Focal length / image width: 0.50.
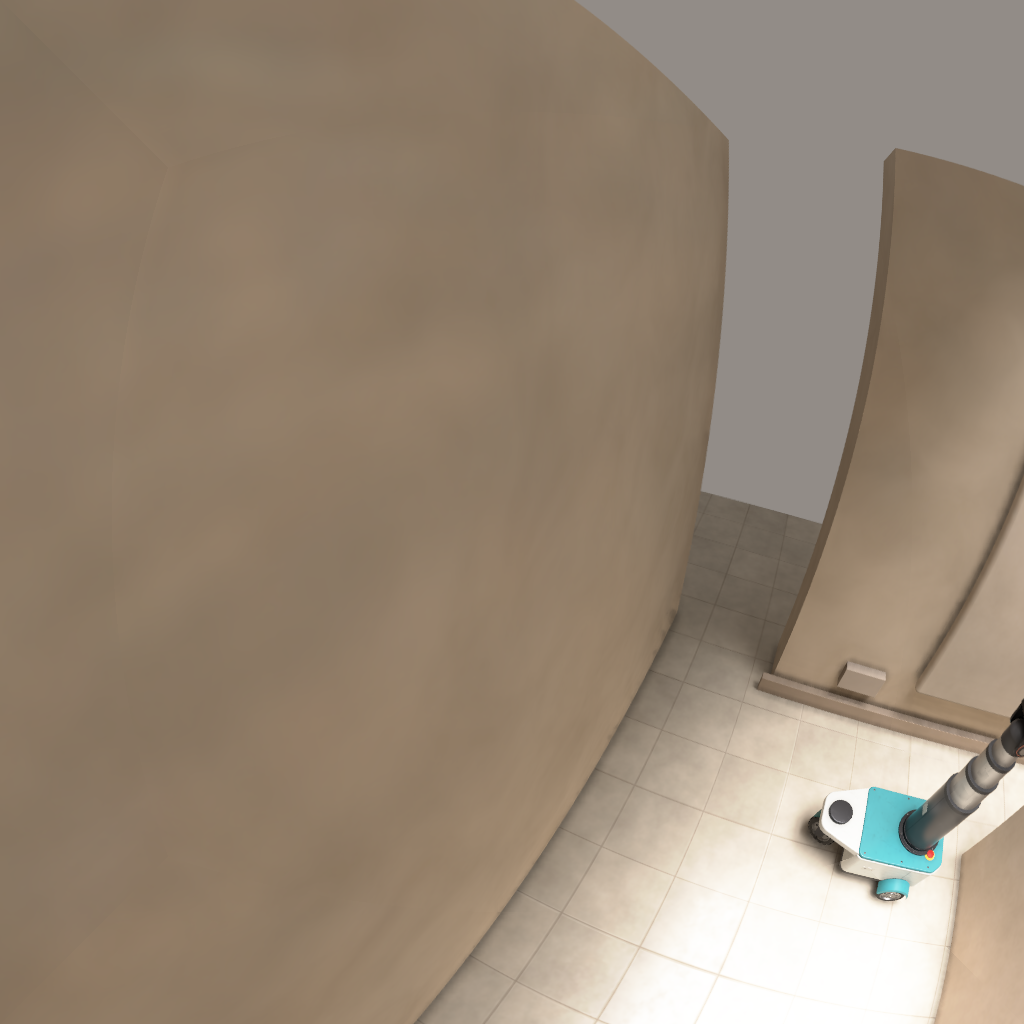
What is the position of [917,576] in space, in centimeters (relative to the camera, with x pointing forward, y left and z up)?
(149.5, -153.7, -24.5)

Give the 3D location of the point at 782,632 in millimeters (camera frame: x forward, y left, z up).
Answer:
(2398, -1439, -641)

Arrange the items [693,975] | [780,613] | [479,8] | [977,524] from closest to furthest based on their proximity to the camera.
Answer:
[479,8] → [693,975] → [977,524] → [780,613]

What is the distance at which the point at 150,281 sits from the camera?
0.743 feet

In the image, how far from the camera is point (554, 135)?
0.527m

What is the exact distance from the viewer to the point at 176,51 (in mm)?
168

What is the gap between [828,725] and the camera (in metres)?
1.874

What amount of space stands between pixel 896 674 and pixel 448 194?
2.387 metres

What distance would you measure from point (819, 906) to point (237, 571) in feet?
6.844

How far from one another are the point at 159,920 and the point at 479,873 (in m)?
0.926

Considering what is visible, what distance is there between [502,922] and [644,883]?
0.514 metres

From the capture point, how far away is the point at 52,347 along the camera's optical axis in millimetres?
186

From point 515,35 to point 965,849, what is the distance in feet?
9.229

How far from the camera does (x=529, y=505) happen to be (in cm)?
73.2

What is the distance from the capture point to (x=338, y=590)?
1.449ft

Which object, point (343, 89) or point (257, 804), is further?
point (257, 804)

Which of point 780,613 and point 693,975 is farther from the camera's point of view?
point 780,613

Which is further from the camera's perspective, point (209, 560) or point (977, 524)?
point (977, 524)

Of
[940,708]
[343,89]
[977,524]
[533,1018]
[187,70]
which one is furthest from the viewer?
[940,708]

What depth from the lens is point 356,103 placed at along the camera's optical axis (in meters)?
0.295

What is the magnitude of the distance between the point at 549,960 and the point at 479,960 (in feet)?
0.753

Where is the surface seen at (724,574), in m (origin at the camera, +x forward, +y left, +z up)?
(2.835, -1.263, -0.371)

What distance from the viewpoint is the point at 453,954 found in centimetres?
108.3
